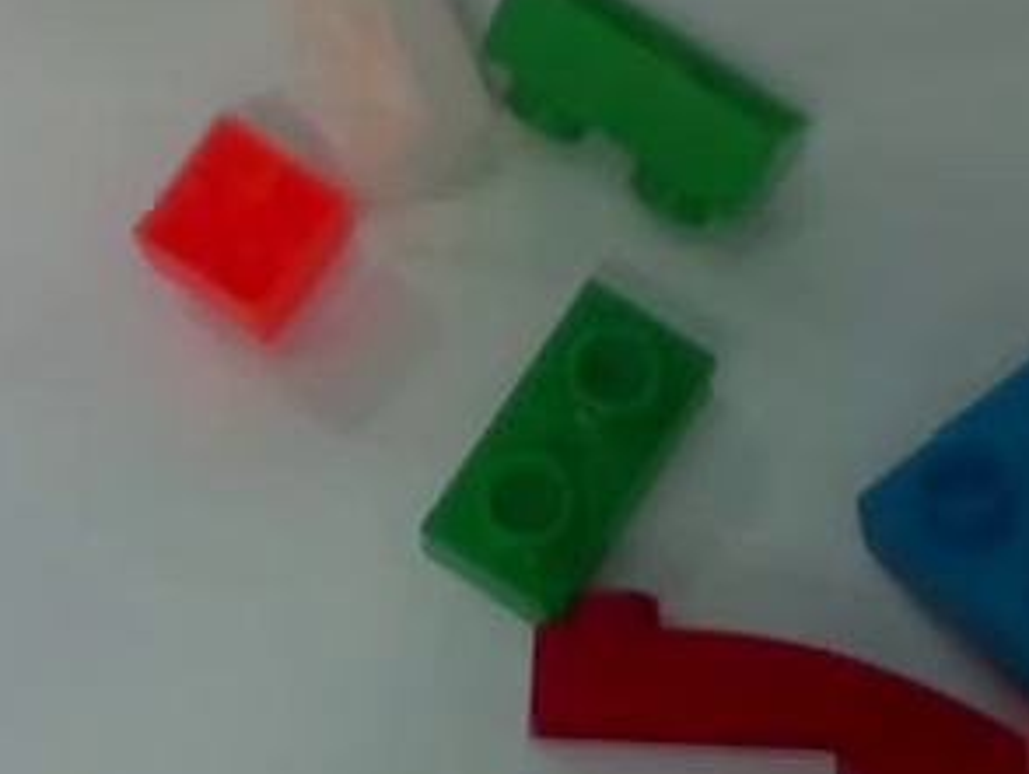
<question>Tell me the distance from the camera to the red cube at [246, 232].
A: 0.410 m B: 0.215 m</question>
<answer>B</answer>
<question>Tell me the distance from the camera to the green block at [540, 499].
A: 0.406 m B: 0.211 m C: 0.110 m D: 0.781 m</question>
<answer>B</answer>
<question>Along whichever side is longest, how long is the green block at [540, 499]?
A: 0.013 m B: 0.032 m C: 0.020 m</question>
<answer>B</answer>
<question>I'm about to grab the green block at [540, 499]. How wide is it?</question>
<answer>0.016 m.</answer>
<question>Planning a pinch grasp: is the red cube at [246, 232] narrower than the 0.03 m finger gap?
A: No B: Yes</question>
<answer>B</answer>
